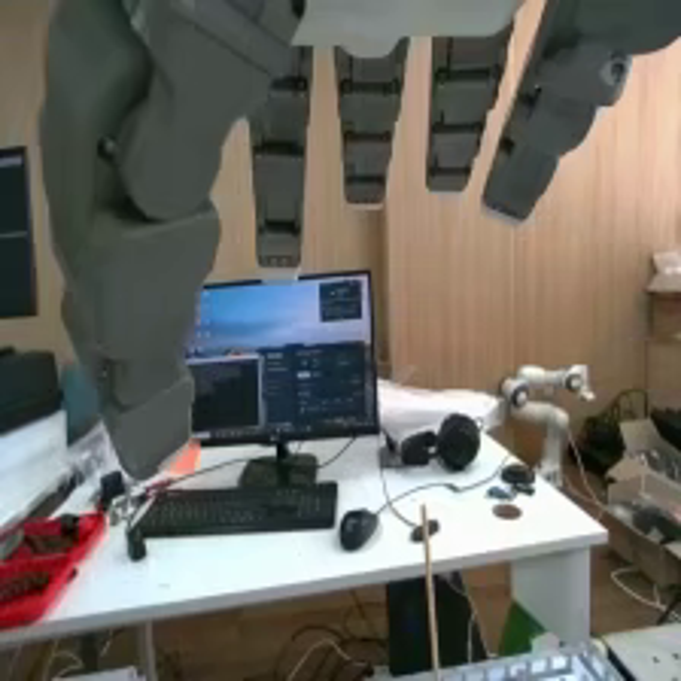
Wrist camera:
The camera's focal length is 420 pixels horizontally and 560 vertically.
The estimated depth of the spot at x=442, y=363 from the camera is 2.66 m.
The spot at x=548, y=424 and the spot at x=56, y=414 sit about 2.52 m from each other.
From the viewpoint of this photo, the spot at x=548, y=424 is 2.57 m away.
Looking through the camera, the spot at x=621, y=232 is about 2.91 m away.
